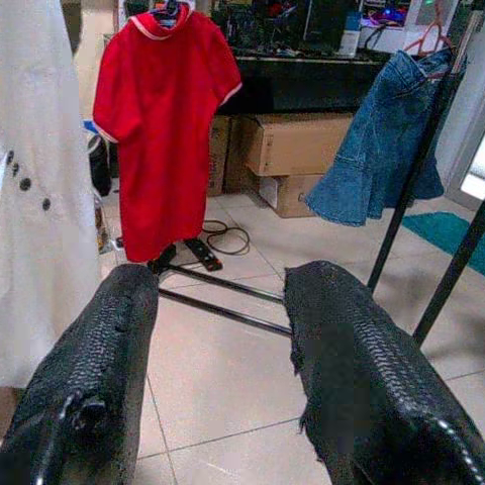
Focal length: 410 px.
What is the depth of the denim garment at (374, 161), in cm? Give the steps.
Real size ≈ 40.0 cm
Edge pixels: (339, 222), (437, 53)
Size in the image = √((437 - 339)² + (222 - 53)²) = 195 px
Depth = focal length × real size / size in the image = 410 × 40.0 / 195 = 84.1 cm
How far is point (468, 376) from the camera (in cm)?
100.8
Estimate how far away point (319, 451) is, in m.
0.080
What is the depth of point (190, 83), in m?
1.047
